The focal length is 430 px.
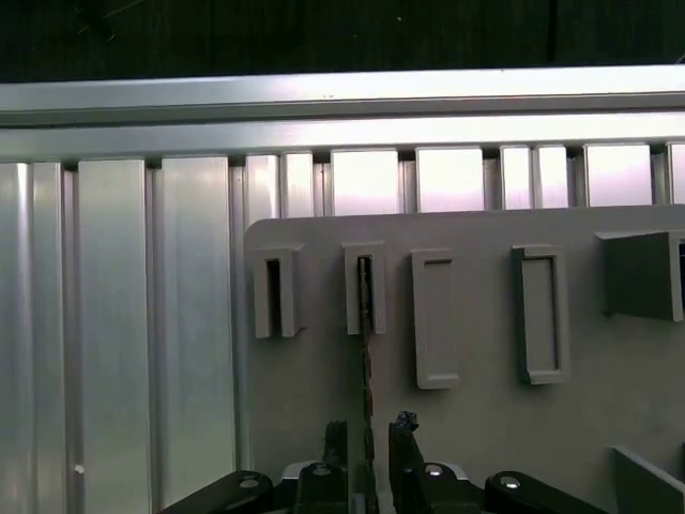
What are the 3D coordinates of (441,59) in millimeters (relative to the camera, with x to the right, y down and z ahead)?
(242, -490, 1015)

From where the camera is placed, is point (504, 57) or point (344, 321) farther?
point (504, 57)

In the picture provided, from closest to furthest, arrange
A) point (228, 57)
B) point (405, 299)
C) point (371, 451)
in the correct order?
1. point (371, 451)
2. point (405, 299)
3. point (228, 57)

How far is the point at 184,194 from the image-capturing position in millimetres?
196

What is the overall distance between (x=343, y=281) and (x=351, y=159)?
0.057 metres

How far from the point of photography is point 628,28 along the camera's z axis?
1.031 meters

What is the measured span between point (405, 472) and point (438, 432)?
7.5 centimetres

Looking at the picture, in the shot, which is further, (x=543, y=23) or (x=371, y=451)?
(x=543, y=23)

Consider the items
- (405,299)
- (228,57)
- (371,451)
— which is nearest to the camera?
(371,451)

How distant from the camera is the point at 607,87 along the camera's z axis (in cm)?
19.7

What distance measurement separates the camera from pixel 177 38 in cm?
101.5

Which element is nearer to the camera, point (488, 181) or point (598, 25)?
point (488, 181)

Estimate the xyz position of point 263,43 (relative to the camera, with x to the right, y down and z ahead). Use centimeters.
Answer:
(-18.6, -52.9, 101.5)

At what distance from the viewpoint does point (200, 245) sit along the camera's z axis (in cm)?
19.5

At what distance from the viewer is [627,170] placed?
0.196 metres

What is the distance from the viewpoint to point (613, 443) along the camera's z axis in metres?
0.188

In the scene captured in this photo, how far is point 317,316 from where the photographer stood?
0.189 meters

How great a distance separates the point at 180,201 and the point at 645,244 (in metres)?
0.196

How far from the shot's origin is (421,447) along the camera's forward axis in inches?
7.43

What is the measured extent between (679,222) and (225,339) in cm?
21.4

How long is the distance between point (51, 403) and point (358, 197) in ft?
0.559

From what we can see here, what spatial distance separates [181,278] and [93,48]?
1.107 metres

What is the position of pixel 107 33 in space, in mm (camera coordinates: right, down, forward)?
(-565, -555, 1015)
